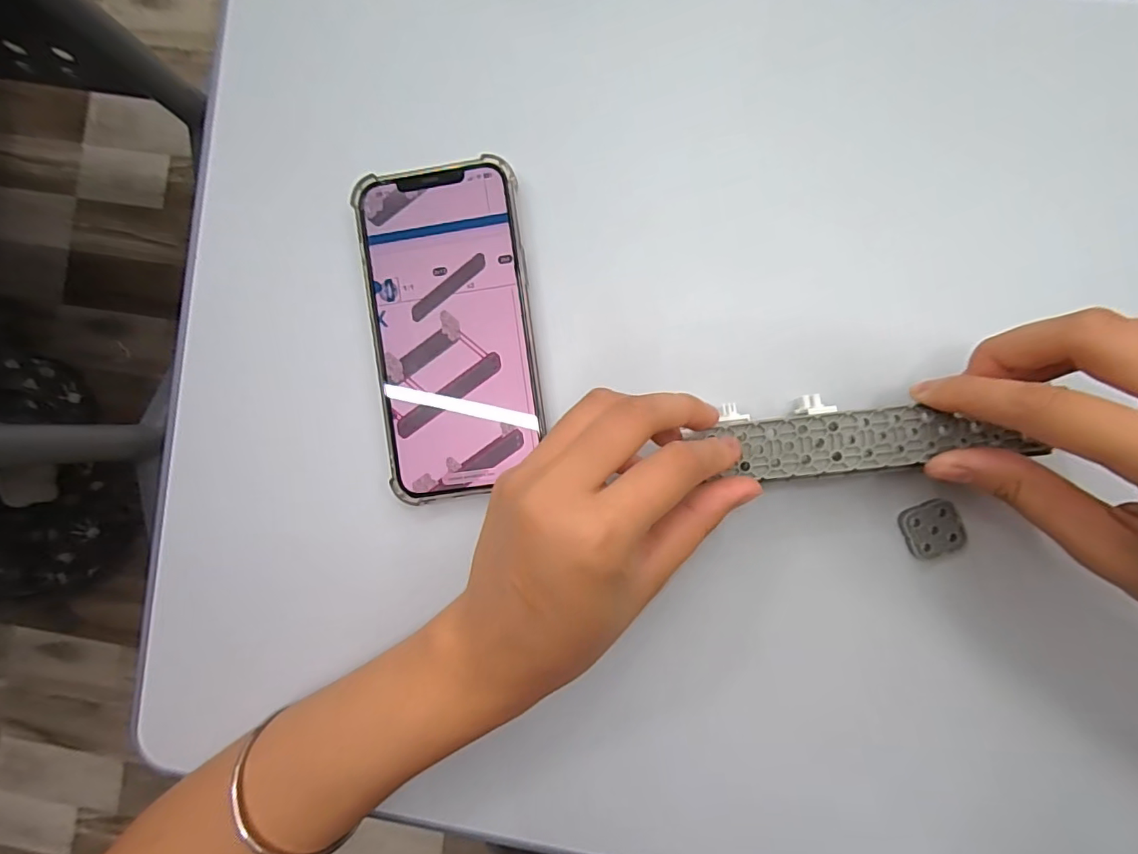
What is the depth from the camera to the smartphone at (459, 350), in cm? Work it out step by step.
Opposite edges: (429, 168), (476, 493)
Actual size parallel to the image plane ≈ 16.3 cm
Size in the image = √((476 − 429)² + (493 − 168)²) = 328 px
Focal length ≈ 520 px
Distance = focal length × actual size ÷ size in the image = 520 × 16.3 ÷ 328 = 25.8 cm
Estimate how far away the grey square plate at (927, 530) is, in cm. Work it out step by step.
Opposite edges: (904, 541), (961, 518)
Actual size parallel to the image plane ≈ 2.9 cm
Size in the image = √((961 − 904)² + (541 − 518)²) = 61 px
Distance = focal length × actual size ÷ size in the image = 520 × 2.9 ÷ 61 = 24.7 cm
